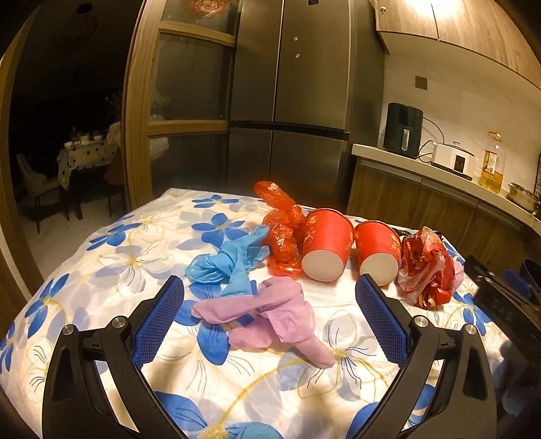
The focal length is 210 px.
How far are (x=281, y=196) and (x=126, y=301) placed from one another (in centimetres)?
24.4

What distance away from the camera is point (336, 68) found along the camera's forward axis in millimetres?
649

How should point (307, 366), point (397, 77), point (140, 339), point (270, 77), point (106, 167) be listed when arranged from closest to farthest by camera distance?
1. point (140, 339)
2. point (307, 366)
3. point (270, 77)
4. point (397, 77)
5. point (106, 167)

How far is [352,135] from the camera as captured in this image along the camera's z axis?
81.4cm

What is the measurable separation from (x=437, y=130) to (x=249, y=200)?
4.253 feet

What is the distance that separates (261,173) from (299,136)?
300 millimetres

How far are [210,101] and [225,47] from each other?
0.395 metres

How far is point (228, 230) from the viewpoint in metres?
0.334

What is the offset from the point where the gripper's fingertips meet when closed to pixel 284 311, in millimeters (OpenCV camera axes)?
(12, 36, 22)

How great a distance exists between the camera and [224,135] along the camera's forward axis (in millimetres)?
1216

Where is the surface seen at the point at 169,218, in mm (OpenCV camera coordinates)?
(-179, -4, 345)

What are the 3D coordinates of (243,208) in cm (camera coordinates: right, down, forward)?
(-5.2, -2.5, 42.9)

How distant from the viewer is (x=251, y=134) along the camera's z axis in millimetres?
1045

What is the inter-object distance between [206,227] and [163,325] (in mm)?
263

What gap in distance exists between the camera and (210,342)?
0.490ft

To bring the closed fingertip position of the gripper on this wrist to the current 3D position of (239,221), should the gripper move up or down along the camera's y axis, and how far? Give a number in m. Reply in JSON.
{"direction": "up", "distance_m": 0.034}

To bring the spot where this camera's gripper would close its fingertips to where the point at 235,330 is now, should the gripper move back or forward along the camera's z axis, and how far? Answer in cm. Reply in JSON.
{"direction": "forward", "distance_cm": 2.7}

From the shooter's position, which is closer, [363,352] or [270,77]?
[363,352]

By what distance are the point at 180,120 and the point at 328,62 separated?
78.4 cm

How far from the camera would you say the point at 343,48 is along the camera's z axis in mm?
590

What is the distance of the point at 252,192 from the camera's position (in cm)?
116.3

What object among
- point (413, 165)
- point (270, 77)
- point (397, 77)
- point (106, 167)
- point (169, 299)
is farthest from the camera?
point (106, 167)

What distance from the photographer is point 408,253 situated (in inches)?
9.17

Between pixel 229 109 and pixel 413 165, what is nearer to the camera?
pixel 413 165

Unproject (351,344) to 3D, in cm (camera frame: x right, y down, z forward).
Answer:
(7.7, 11.7, 16.2)

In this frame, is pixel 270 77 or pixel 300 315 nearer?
pixel 300 315

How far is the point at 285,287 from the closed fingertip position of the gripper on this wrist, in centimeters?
4.5
